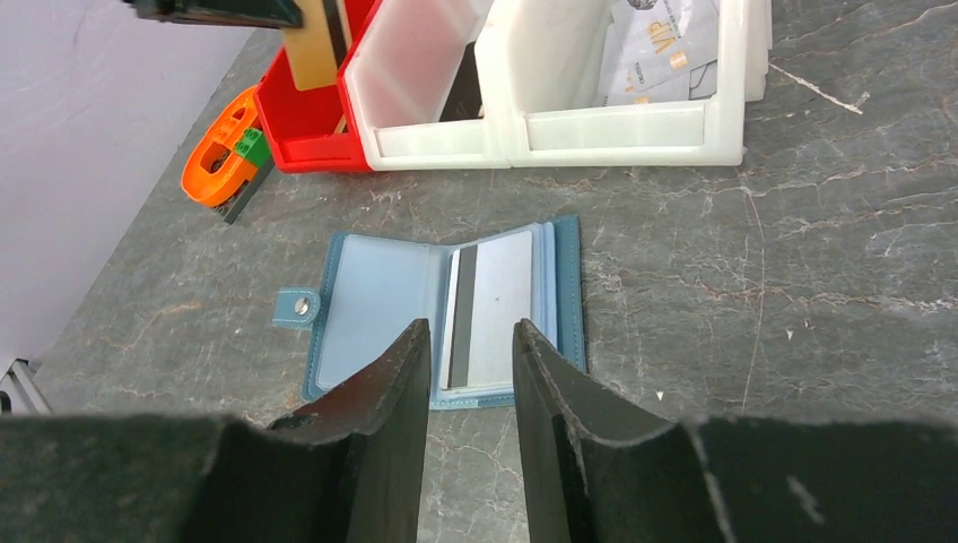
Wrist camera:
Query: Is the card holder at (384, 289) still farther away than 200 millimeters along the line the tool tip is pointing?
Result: No
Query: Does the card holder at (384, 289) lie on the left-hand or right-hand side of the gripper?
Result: left
